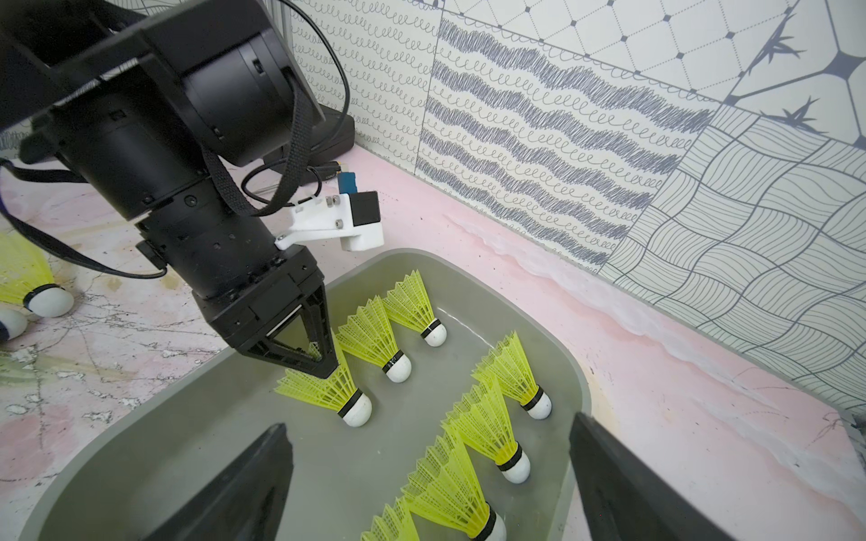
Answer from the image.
<question>To center the shallow grey plastic storage box at (x=149, y=463) on the gripper's axis, what sideways and vertical motion is required? Measure in centimeters. Round it.</question>
<answer>20 left / 12 down</answer>
<question>Along the approach direction, how far is the shallow grey plastic storage box at (x=149, y=463) past the fingertips? Measure in centimeters. Round it. Digits only.</question>
<answer>7</answer>
